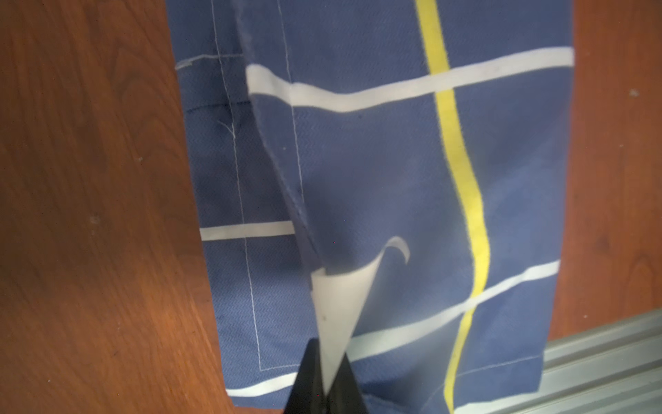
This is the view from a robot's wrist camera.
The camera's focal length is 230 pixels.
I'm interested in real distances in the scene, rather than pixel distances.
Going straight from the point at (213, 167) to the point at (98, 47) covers 83mm.
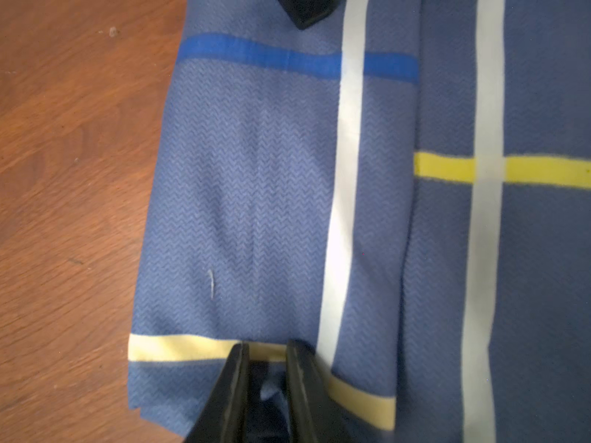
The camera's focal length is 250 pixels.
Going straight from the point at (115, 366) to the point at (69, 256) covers 52mm.
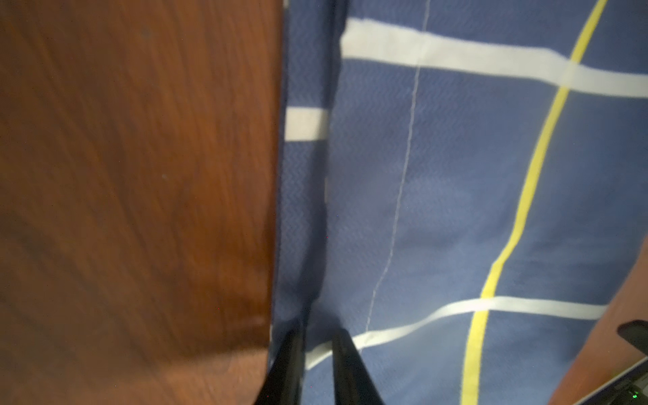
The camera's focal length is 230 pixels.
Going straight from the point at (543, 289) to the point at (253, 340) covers 159mm.
